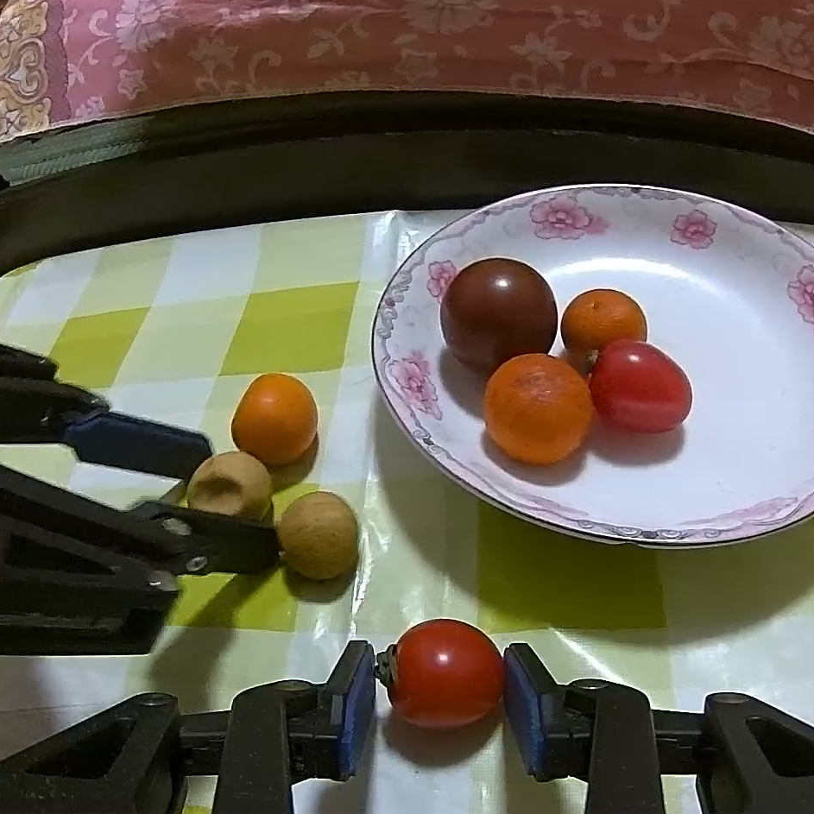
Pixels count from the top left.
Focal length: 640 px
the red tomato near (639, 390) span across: 0.033 m
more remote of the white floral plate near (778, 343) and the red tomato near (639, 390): the white floral plate
